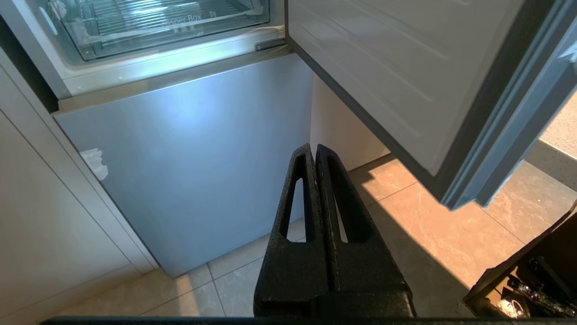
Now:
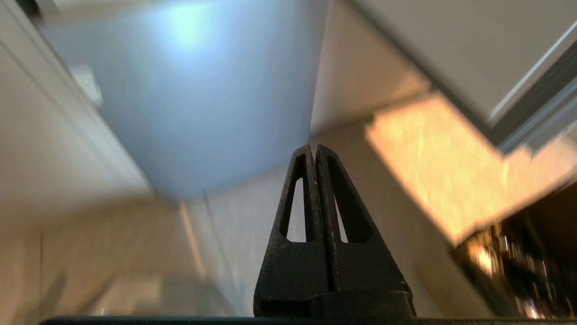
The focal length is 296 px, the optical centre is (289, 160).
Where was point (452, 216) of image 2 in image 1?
[463, 266]
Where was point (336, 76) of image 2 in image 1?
[327, 135]
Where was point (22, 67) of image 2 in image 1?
[34, 147]
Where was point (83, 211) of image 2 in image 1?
[80, 290]
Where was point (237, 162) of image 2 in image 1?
[238, 225]
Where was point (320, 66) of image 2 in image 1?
[311, 127]
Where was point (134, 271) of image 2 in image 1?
out of view
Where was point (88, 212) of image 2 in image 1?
[85, 290]
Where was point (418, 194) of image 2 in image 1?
[424, 245]
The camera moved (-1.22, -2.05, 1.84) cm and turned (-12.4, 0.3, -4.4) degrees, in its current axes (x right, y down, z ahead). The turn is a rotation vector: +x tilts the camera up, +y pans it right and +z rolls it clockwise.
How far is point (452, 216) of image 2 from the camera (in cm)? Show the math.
In image 1: (463, 266)
Lens distortion: small
With the camera's turn undone = (463, 266) rotated by (12.4, -0.3, 4.4) degrees = (446, 210)
Shift in x = 446 - 452 = -6 px, too small to triangulate
Estimated depth ≈ 124.4 cm
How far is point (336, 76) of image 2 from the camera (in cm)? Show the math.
In image 1: (327, 135)
Lens distortion: small
With the camera's turn undone = (327, 135) rotated by (12.4, -0.3, 4.4) degrees = (331, 71)
Shift in x = 331 - 336 = -5 px, too small to triangulate
Estimated depth ≈ 106.2 cm
